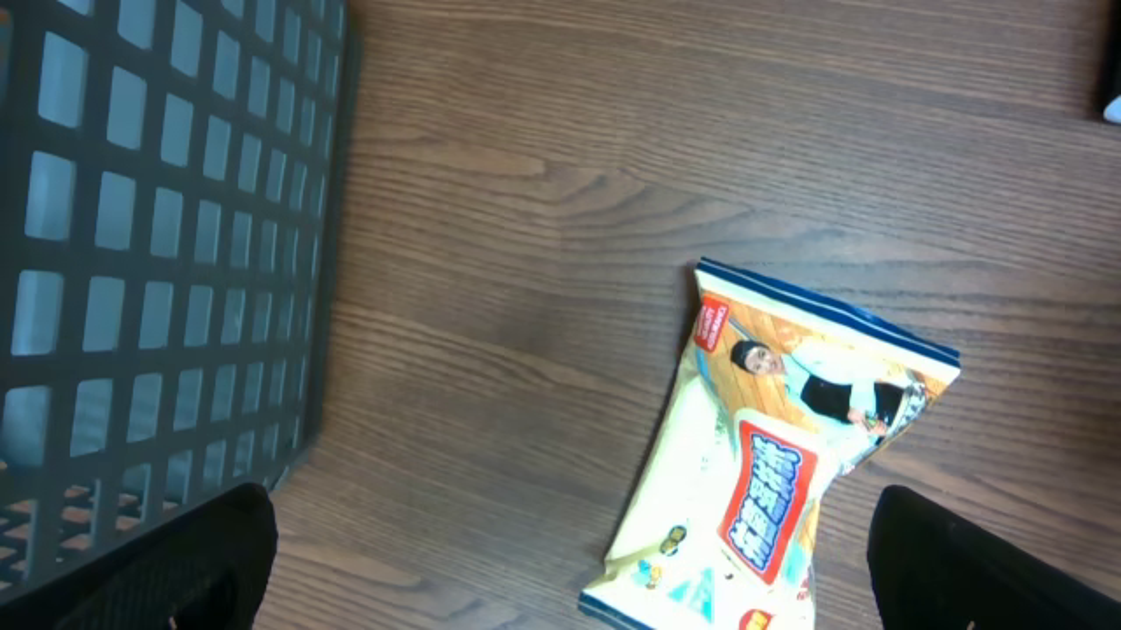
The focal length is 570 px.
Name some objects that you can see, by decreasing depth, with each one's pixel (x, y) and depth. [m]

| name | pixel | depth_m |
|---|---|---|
| snack bag | [782, 391] | 0.291 |
| gray plastic basket | [170, 170] | 0.220 |

